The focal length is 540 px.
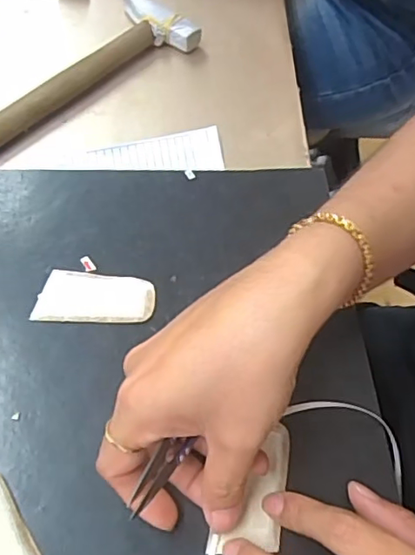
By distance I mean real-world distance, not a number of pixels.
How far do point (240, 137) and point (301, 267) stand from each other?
0.23m

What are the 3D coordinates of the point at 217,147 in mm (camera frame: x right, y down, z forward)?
(6, -98, 413)

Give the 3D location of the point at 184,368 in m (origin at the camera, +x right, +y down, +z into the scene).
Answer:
(-0.011, 0.037, 0.222)

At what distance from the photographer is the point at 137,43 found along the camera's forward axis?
0.46 metres

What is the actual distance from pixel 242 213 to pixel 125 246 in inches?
3.19

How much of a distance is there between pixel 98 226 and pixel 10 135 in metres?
0.12

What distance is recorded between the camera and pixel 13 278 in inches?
12.68

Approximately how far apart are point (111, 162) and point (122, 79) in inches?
3.34

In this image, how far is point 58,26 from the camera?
0.50m

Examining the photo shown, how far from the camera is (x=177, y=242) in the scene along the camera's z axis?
347 millimetres

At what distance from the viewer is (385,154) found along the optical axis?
0.956ft

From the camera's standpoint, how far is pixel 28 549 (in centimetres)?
24.7

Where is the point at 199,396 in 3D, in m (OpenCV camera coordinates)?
(-0.004, 0.049, 0.221)

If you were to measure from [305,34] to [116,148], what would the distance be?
365 millimetres

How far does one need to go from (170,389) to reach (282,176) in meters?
0.21

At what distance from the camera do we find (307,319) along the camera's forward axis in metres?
0.22

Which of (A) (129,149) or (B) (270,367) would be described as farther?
(A) (129,149)

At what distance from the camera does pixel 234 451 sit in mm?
231

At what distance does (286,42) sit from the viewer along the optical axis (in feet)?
1.63
